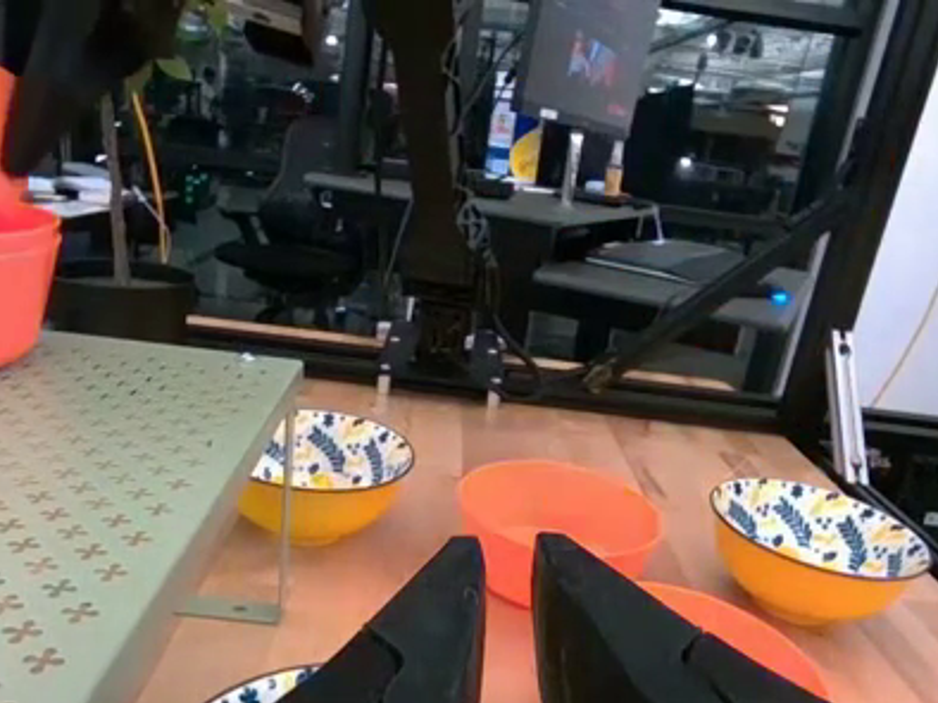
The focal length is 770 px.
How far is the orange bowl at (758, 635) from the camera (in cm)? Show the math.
Physical size ≈ 8.3 cm
Opposite edges: (663, 583), (822, 679)
Size in pixels = sqrt((822 - 663)^2 + (679 - 583)^2) = 186 px
Distance = focal length * physical size / size in pixels = 770 * 8.3 / 186 = 34.4 cm
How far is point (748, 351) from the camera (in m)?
0.906
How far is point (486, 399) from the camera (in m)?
0.767
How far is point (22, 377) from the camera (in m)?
0.288
